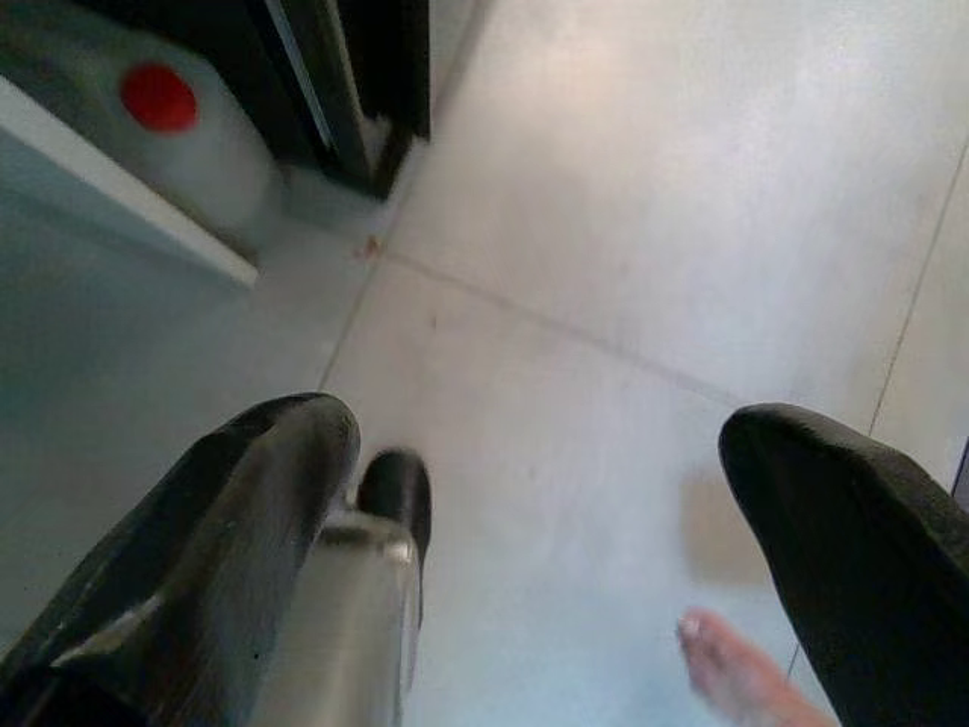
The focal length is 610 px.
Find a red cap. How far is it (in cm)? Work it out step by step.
Location: (167, 115)
Opposite edges: (138, 121), (182, 77)
Span in the image = √((182 − 138)² + (121 − 77)²) = 62 px
True span ≈ 4.2 cm
Depth = focal length × true span / span in the image = 610 × 4.2 / 62 = 41.3 cm
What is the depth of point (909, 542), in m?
0.063
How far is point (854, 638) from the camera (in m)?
0.072
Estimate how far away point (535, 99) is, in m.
0.652
